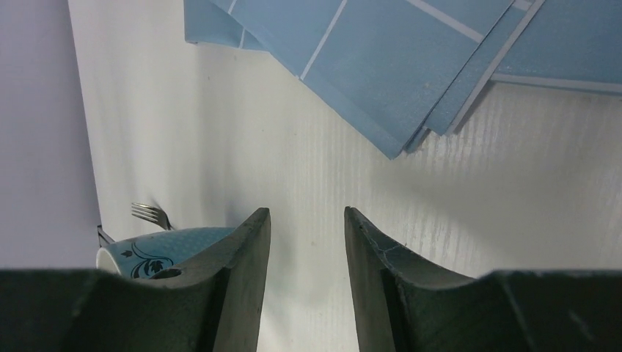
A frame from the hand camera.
### The blue flowered mug near (136, 257) left of the gripper? Reply YES or NO.
YES

